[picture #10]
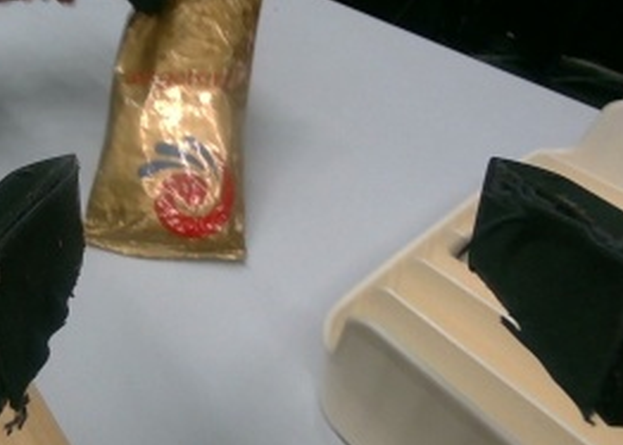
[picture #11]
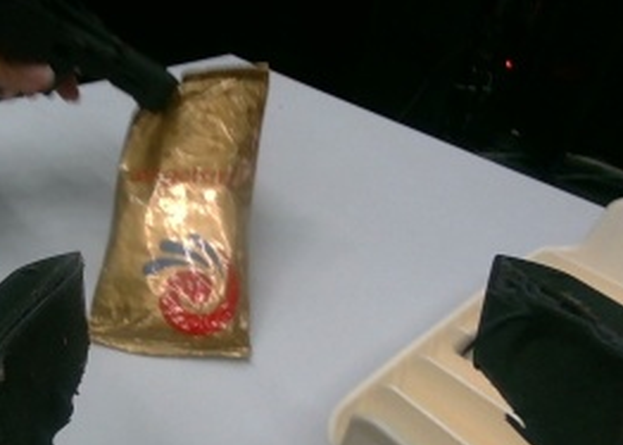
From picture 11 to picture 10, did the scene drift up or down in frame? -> Up
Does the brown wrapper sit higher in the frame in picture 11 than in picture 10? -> No
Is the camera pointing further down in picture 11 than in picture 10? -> No
